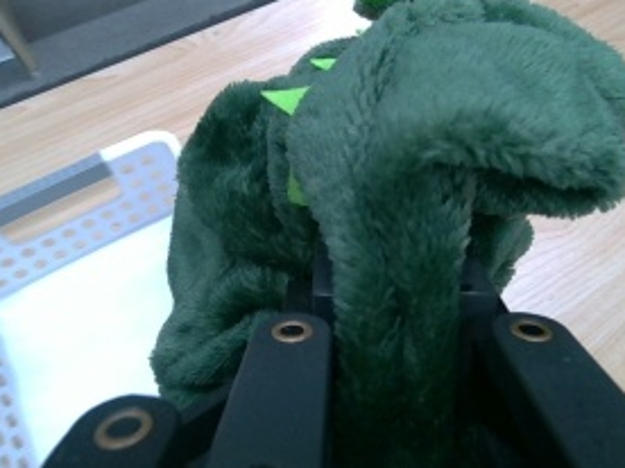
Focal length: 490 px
depth of the surface at (349, 460) (cm) = 7.9
straight-line distance the basket near (23, 295) to the plush toy near (397, 202) (cm) = 36.0
Distance (the surface at (608, 172), the surface at (184, 362)) (cm) = 9.2
